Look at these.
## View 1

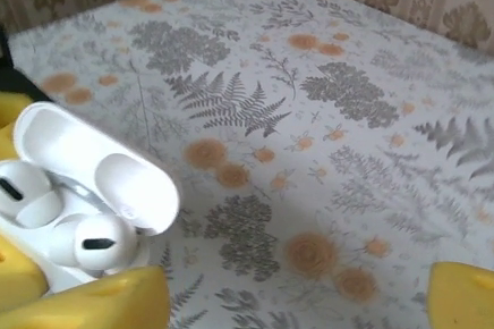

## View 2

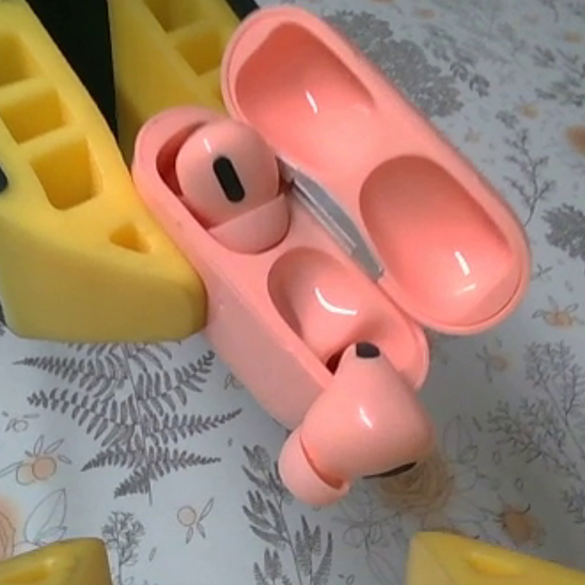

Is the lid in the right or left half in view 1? left
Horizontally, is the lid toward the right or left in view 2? right
